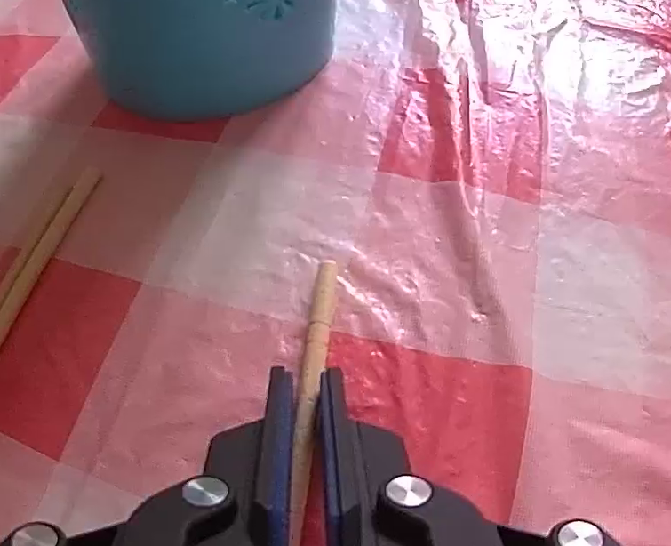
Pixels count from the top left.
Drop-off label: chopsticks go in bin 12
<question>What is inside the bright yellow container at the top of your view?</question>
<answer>The container is blue, not yellow, and its inside isn't visible.</answer>
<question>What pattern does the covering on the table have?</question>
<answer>It has a checked pattern in red, pink and white.</answer>
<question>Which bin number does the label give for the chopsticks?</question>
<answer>The label says the chopsticks go in bin 12.</answer>
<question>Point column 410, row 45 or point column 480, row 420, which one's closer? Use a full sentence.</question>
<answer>In the depth comparison of point column 480, row 420 and point column 410, row 45, the closer one is point column 480, row 420.</answer>
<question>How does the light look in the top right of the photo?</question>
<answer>Bright, with strong glare.</answer>
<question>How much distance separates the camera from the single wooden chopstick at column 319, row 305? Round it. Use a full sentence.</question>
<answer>The estimated depth of the single wooden chopstick at column 319, row 305 from the camera is 14 centimeters.</answer>
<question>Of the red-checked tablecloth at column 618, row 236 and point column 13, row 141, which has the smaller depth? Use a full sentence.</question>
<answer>Out of the red-checked tablecloth at column 618, row 236 and point column 13, row 141, closest to the camera is the red-checked tablecloth at column 618, row 236.</answer>
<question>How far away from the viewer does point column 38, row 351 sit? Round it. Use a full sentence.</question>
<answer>The camera sees point column 38, row 351 at a depth of 14 centimeters.</answer>
